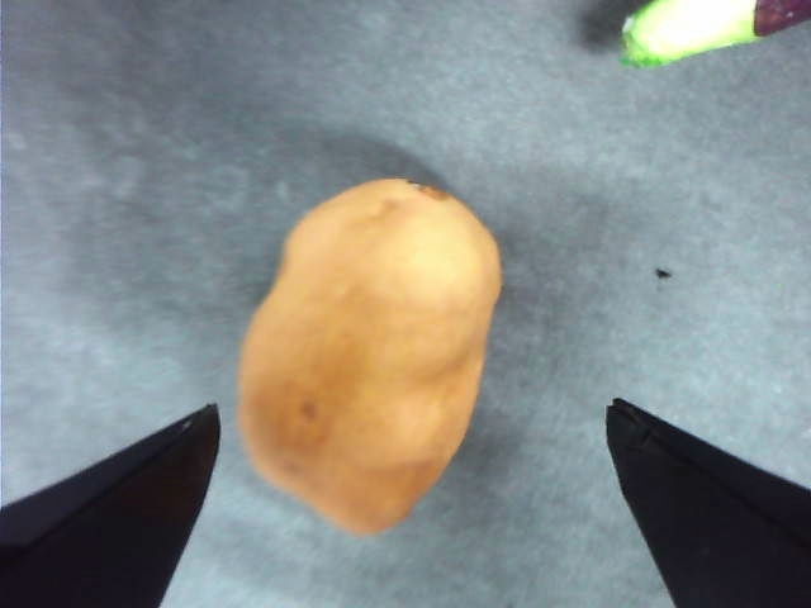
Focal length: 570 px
**Can you estimate how long the potato near (373, 351) is?
Options: 4.9 cm | 8.7 cm**
8.7 cm

**What's nearer the camera in this picture, the potato near (373, 351) or the counter near (115, 152)?
Options: the counter | the potato**
the potato

**The potato near (373, 351) — how wide is it in reality?
Options: 6.2 cm | 11.4 cm | 21.1 cm**
6.2 cm

